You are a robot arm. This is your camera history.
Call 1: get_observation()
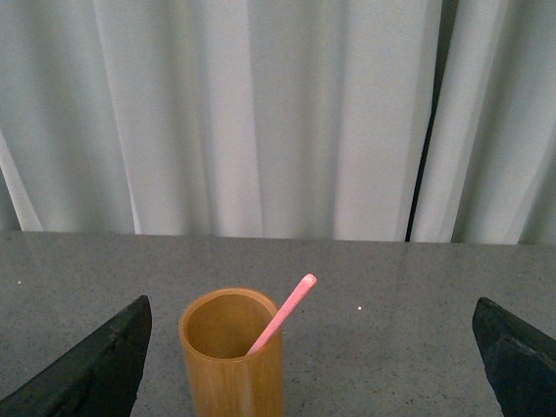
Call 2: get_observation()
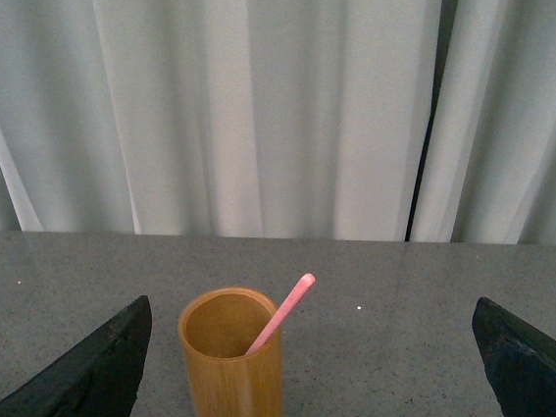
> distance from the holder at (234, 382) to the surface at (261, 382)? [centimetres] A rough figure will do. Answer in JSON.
{"answer_cm": 2}
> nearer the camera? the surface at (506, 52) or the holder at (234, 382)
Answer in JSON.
{"answer": "holder at (234, 382)"}
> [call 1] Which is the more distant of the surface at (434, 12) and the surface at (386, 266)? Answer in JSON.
{"answer": "surface at (386, 266)"}
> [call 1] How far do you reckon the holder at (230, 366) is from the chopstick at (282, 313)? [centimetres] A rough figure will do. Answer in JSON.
{"answer_cm": 6}
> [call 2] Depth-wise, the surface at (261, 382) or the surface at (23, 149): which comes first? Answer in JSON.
{"answer": "surface at (261, 382)"}
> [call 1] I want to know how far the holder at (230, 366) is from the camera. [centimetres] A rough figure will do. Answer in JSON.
{"answer_cm": 27}
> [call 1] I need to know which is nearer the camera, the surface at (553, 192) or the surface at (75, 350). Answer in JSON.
{"answer": "surface at (75, 350)"}
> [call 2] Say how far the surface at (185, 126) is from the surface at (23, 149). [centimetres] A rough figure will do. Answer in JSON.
{"answer_cm": 25}
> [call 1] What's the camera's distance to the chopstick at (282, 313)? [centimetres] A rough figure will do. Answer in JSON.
{"answer_cm": 25}
